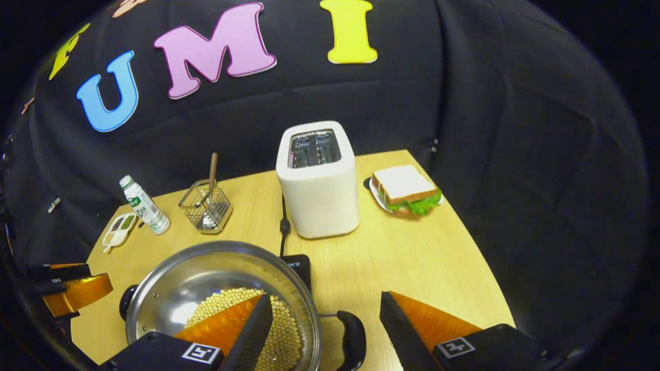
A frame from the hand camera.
Question: Give me the width of the white toaster, please. Answer in m.
Answer: Approx. 0.115 m.

Question: Which sits further from the lens, the sandwich or the pot?
Answer: The sandwich.

Question: distance the white toaster at (317, 180) and the sandwich at (407, 191)
Answer in m.
Answer: Approx. 0.184 m.

